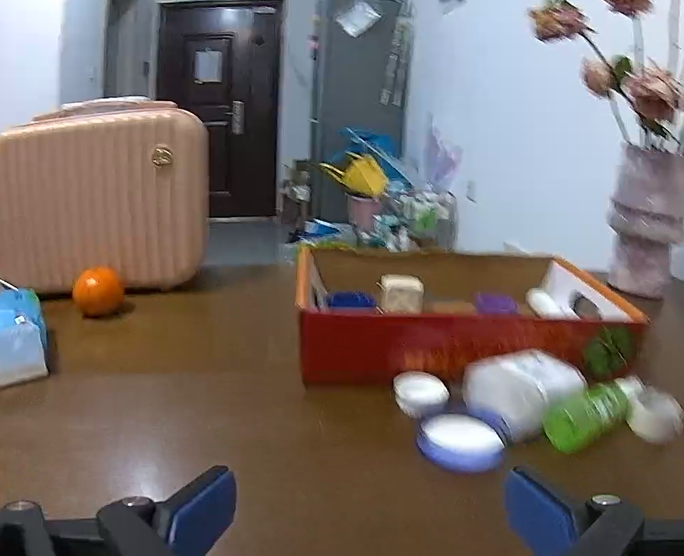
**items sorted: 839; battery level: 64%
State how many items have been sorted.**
839 items

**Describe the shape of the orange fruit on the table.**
Round

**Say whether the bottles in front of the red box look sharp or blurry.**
Blurry

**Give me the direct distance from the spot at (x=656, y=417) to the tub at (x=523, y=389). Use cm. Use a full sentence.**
Measured point to point, the spot at (x=656, y=417) and the tub at (x=523, y=389) are 12.2 cm apart.

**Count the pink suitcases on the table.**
One

